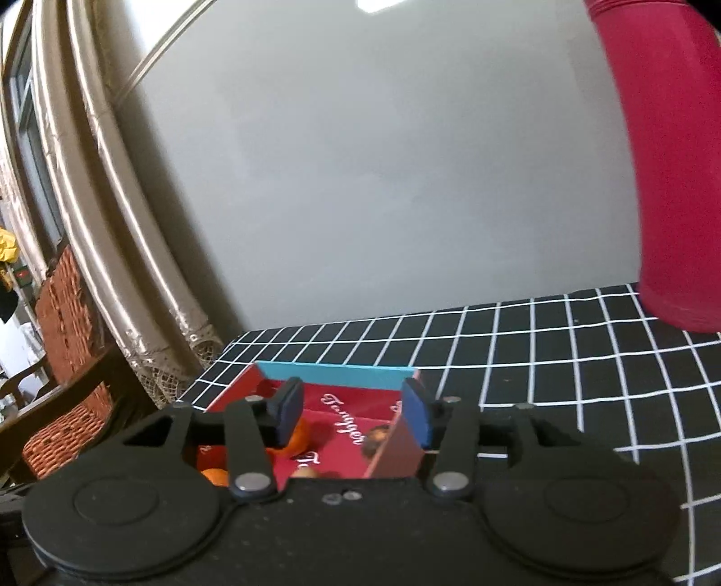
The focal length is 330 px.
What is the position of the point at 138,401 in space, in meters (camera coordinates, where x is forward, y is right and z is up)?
(0.650, -0.507, -0.227)

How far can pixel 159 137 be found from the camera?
19.07 inches

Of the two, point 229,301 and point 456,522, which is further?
point 229,301

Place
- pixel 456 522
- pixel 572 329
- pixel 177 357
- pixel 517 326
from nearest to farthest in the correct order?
pixel 456 522, pixel 572 329, pixel 517 326, pixel 177 357

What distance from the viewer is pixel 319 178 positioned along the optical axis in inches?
16.10

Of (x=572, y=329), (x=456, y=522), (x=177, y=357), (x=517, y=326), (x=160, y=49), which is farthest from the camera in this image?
(x=177, y=357)

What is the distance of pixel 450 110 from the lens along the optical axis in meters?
0.300

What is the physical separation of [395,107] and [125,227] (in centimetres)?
51.0

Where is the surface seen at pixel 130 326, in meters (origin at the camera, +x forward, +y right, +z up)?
(0.519, -0.410, -0.039)

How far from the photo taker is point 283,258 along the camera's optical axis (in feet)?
1.649

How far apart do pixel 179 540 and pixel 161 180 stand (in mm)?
658

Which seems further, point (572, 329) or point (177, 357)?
point (177, 357)

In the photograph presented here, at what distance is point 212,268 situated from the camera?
0.591 m

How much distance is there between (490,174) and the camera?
0.317 meters

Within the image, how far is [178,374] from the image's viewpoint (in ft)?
1.878

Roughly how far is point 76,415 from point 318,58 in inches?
54.51

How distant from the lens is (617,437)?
0.511 ft

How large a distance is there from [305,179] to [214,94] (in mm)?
210

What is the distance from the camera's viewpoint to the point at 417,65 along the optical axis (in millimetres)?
287

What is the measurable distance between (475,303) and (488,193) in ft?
0.446

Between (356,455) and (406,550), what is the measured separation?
0.696 ft

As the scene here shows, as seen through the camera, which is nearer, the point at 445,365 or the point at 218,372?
the point at 445,365

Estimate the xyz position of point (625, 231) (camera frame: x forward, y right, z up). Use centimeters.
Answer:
(26.9, 29.5, 8.1)
